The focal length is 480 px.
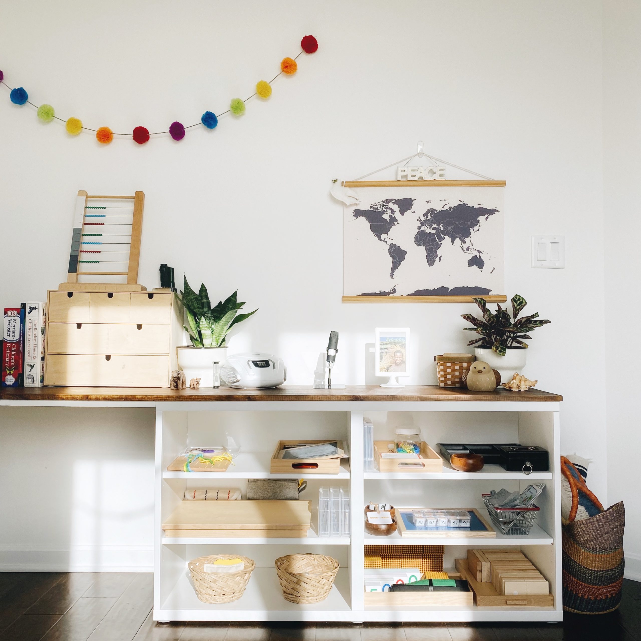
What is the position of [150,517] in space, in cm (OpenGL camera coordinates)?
(-81, -94, -226)

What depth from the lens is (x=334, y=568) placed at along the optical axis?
74.4 inches

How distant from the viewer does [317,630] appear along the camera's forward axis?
1.78 m

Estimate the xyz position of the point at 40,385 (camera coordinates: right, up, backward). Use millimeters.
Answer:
(-1205, -280, -2047)

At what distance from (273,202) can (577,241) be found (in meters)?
1.48

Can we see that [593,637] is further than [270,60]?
No

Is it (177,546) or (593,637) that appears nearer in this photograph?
(593,637)

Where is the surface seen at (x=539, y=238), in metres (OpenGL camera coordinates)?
(1.05, 0.39, -2.28)

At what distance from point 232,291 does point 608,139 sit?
1944 millimetres

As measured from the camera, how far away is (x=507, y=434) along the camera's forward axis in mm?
2244

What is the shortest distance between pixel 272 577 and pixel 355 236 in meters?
1.59

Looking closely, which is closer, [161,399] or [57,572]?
[161,399]

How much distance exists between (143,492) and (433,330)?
5.23 ft

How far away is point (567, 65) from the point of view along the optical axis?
2.31 metres

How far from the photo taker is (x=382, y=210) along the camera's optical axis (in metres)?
2.29

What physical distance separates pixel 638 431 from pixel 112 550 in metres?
2.51

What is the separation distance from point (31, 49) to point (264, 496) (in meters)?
2.45

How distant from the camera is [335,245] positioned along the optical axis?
230 cm

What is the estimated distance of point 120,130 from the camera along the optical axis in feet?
7.72

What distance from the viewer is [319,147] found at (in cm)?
232

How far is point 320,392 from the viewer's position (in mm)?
1874
